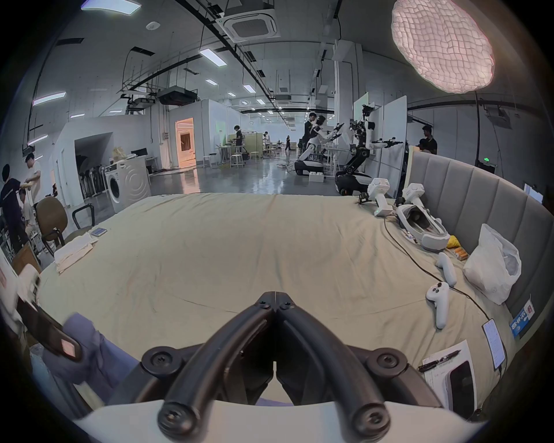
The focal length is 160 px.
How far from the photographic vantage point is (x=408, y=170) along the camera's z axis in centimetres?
83.2

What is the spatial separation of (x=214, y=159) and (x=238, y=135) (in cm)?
138.6

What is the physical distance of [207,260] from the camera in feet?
1.419

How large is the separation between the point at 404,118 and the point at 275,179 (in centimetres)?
288.0

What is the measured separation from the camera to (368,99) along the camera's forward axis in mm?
2437

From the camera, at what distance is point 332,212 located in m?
0.735

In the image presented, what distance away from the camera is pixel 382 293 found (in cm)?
31.6

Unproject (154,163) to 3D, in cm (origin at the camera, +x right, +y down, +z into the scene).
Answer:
(-531.2, -250.3, 552.7)

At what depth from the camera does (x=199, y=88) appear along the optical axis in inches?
192.35

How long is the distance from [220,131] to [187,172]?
2605mm

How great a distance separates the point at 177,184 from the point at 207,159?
2547 millimetres

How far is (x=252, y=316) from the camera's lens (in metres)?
0.077

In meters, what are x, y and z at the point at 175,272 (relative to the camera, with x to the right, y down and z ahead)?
(-0.279, 0.137, 0.377)

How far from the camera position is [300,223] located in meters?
0.632

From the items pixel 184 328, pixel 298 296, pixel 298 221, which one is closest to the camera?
pixel 184 328

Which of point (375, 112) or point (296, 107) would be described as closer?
point (375, 112)

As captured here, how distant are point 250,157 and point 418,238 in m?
6.770

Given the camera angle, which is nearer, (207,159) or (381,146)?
(381,146)

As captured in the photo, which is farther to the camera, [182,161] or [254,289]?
[182,161]

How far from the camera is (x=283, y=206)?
80.5 centimetres

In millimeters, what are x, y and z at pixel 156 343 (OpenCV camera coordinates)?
(-229, 231, 195)

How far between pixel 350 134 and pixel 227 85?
17.732ft

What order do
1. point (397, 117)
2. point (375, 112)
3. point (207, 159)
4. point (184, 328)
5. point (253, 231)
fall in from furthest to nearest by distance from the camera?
point (207, 159) > point (375, 112) > point (397, 117) > point (253, 231) > point (184, 328)
